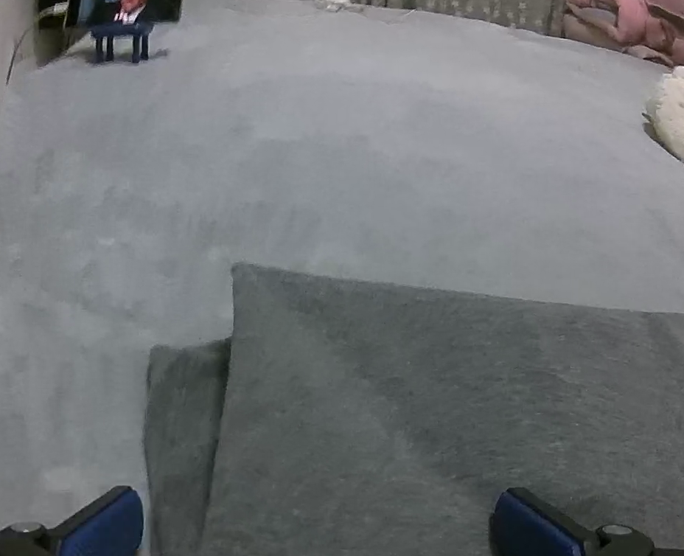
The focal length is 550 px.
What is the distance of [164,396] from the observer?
0.172 m

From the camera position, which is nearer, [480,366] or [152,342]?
[480,366]

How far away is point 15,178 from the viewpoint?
30.7 centimetres

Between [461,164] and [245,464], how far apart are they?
0.323 metres

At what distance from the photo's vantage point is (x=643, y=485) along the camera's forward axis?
0.139m

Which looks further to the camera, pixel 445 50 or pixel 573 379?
pixel 445 50

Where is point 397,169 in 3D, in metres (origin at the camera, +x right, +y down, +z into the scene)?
(0.038, -0.075, 0.371)

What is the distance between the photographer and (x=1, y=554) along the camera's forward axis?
0.072 m

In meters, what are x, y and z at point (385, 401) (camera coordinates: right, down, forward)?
(0.012, 0.034, 0.150)

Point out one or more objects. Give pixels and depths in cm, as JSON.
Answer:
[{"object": "small blue stand", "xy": [134, 31], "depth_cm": 64.1}, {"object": "grey bed cover", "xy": [312, 135], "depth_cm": 41.4}, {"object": "folded dark grey garment", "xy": [459, 386], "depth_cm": 16.0}]

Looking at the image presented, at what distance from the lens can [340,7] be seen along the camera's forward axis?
1.149 m

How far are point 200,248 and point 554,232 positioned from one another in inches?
8.28

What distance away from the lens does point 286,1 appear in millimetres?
1212

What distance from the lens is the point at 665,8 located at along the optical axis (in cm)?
165.9

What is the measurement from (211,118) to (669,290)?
0.361 m

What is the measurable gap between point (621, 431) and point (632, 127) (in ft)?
1.976

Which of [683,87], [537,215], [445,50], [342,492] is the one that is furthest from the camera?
[445,50]

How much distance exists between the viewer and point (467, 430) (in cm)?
14.8
